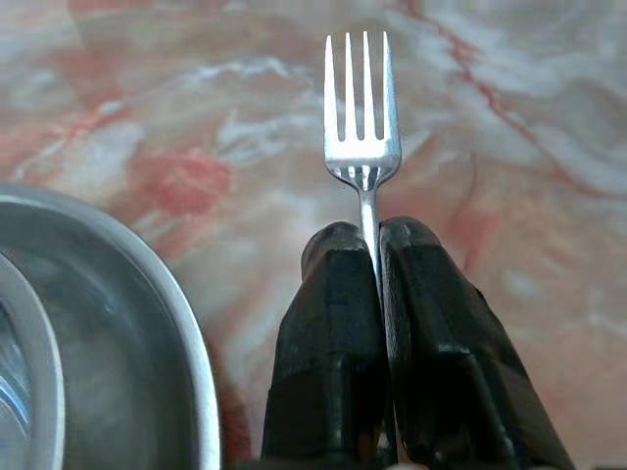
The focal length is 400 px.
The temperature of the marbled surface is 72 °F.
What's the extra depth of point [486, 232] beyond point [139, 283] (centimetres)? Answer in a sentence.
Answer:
The gap is 4.0cm.
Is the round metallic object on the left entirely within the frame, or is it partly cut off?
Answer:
Partly cut off
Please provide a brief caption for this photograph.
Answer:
Black gripper with a fork above a marbled surface
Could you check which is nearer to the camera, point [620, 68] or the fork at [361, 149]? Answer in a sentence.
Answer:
The fork at [361, 149] is the nearer one.
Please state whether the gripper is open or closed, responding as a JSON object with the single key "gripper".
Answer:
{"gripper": "closed"}
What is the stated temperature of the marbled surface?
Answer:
72 °F
